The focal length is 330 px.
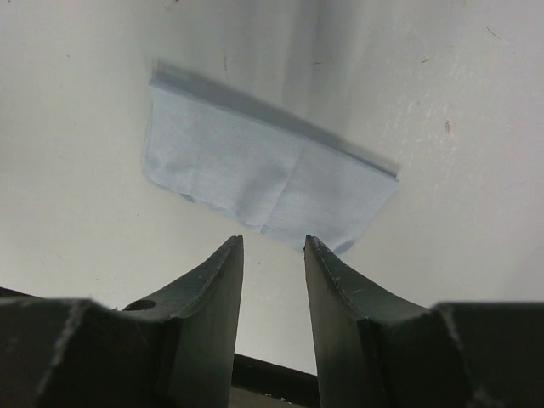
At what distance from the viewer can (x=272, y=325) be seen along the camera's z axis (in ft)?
0.816

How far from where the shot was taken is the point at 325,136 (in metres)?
0.173

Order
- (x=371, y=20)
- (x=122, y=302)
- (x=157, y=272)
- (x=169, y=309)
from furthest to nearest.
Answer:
(x=122, y=302)
(x=157, y=272)
(x=371, y=20)
(x=169, y=309)

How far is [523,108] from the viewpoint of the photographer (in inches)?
5.81

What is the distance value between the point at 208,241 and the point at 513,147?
179mm

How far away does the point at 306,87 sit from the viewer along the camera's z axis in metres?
0.164

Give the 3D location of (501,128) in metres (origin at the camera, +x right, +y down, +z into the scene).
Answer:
(0.105, -0.036, 0.153)

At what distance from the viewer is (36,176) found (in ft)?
0.751

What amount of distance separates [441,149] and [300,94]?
0.075m

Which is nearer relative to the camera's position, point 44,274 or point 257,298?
point 257,298

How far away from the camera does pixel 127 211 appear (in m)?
0.226

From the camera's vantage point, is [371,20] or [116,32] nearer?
[371,20]

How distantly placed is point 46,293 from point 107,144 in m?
0.177

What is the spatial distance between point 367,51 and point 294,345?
208 mm

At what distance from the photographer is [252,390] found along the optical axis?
0.959 ft

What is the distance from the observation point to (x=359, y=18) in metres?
0.145

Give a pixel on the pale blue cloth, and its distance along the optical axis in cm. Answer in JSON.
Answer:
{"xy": [263, 174], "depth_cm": 19.0}

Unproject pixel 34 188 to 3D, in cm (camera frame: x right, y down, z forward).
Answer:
(-17.3, -1.3, 23.5)
